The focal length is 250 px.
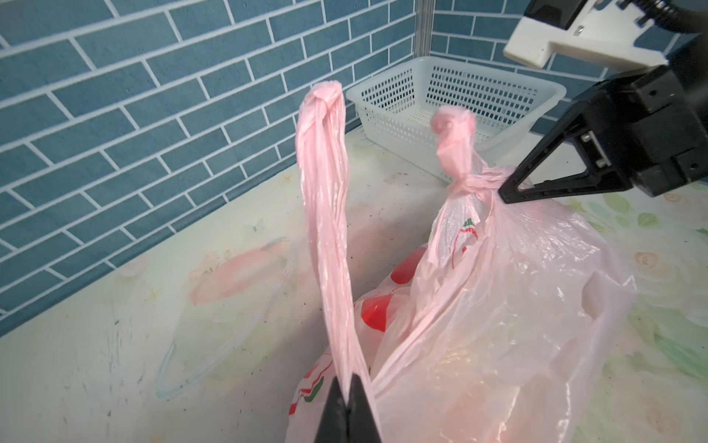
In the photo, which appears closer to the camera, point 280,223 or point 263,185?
point 280,223

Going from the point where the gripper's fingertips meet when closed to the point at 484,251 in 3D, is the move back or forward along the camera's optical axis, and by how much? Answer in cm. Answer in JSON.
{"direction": "forward", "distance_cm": 12.0}

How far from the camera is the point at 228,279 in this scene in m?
0.417

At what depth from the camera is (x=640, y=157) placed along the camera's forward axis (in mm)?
160

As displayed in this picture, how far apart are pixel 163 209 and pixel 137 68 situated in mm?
232

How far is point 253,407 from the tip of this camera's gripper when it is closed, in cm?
26.7

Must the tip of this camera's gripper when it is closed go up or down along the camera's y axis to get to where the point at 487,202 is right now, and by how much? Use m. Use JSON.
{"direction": "up", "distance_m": 0.080}

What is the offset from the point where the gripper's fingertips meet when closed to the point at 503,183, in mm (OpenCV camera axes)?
(140, -95, 124)

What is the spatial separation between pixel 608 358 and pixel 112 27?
0.741 metres

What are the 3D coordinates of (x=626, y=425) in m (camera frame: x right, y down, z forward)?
(0.274, 0.171, 0.241)

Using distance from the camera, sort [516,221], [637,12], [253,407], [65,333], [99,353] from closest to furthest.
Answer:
[637,12] < [516,221] < [253,407] < [99,353] < [65,333]

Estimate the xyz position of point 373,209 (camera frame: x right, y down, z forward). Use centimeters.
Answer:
(5.2, -4.8, 46.7)

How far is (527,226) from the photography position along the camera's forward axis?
22.0 centimetres

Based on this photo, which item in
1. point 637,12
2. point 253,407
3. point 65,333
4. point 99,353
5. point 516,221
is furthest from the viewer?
point 65,333

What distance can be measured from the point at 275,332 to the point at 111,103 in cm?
41.6

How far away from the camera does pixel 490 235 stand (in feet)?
0.717

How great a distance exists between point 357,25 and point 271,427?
28.32 inches

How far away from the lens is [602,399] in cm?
25.4

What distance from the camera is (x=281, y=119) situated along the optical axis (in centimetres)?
56.1

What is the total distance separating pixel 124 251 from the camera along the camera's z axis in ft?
1.631

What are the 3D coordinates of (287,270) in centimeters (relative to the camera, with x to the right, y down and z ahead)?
(-9.8, 5.1, 41.1)

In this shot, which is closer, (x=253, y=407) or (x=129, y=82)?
(x=253, y=407)

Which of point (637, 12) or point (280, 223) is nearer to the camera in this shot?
point (637, 12)

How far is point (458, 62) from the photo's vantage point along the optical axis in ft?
1.882

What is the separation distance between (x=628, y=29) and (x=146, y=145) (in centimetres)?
59.0

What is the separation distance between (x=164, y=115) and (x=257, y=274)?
12.08 inches

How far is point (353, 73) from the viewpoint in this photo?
2.023ft
